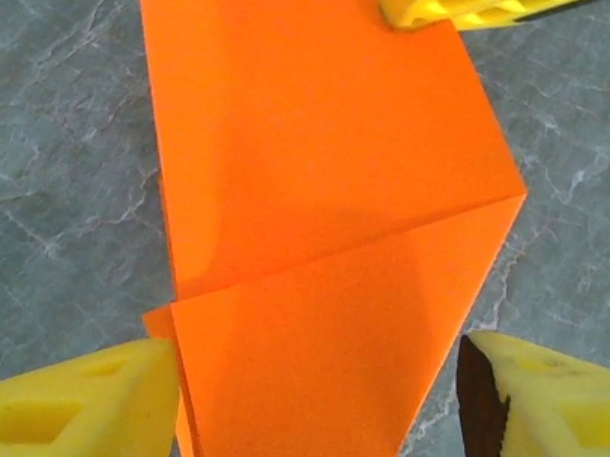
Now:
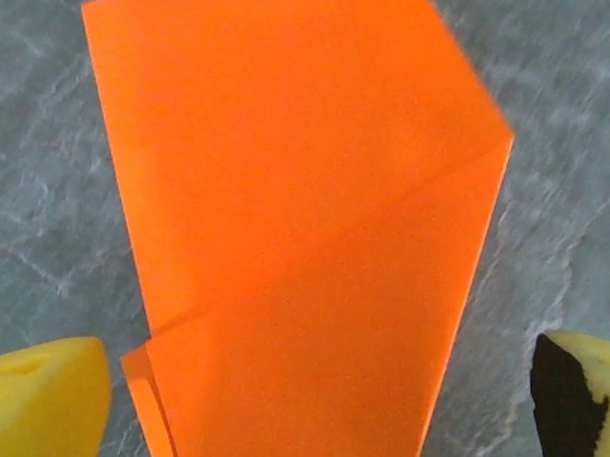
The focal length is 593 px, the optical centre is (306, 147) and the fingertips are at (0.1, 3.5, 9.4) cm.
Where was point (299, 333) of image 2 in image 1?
[315, 318]
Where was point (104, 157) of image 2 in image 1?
[100, 128]
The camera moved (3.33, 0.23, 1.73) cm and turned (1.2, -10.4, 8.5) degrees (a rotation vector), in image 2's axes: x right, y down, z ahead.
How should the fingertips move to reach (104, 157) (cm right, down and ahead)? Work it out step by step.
In image 1: (100, 128)
Lens distortion: small
Without the rotation = (100, 128) rotated by (-1.2, 10.4, -8.5) degrees = (215, 163)
Shift in x = 215 - 104 = 111 px
Pixels from centre = 215 - 306 = -91 px
Depth = (focal length * move right - pixels from centre * move ahead) / shift = (593 * 3.33 - (-91) * 1.73) / 111 = (1974.69 - (-157.43)) / 111 = 2132.12 / 111 = 19.2 cm
Right of the camera = (x - centre x) * depth / focal length = (104 - 306) * 19.2 / 593 = -6.5 cm
Down from the camera = (y - centre y) * depth / focal length = (157 - 147) * 19.2 / 593 = 0.3 cm
From the fingertips = (right, down, depth) - fingertips = (-6.5, 0.3, 19.2) - (0.1, 3.5, 9.4) = (-6.6, -3.2, 9.8) cm
Would the fingertips close on that exact spot? no
